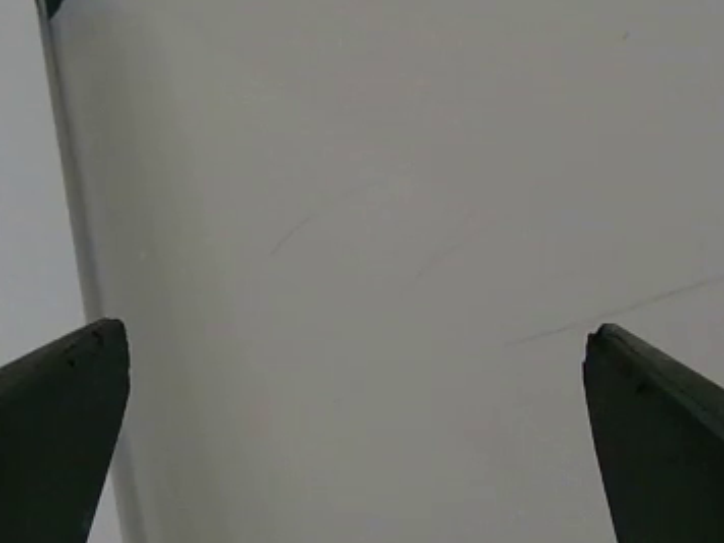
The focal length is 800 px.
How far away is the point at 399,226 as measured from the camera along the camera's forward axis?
1.402ft

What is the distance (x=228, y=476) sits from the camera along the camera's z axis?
444mm

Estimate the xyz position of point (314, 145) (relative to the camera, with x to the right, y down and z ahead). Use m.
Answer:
(-0.029, -0.076, 0.479)

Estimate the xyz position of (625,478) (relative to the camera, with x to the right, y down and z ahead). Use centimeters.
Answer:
(4.1, 3.2, 12.3)

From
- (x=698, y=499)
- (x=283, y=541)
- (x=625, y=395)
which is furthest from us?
(x=283, y=541)

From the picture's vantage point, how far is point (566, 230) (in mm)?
373

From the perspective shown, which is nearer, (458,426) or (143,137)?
(458,426)

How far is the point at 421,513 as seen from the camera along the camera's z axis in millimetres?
375

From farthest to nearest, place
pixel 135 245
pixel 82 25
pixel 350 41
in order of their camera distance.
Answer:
pixel 82 25, pixel 135 245, pixel 350 41

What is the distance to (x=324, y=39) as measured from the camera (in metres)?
0.501

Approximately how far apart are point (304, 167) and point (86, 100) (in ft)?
0.778

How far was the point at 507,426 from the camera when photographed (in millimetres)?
363

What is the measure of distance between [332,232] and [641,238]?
0.570 ft

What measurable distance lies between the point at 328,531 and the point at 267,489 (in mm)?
45

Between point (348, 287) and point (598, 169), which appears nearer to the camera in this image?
point (598, 169)

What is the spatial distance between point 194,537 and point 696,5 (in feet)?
1.226

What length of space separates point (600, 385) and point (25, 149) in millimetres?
413

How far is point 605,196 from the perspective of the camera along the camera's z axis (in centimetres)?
36.6

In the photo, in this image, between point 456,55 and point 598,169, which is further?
point 456,55

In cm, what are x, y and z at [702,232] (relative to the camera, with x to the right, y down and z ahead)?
(14.6, -1.7, 33.6)

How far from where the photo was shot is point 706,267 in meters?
0.332

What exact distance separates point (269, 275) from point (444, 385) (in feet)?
0.444

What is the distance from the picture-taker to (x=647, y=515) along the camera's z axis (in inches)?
4.47
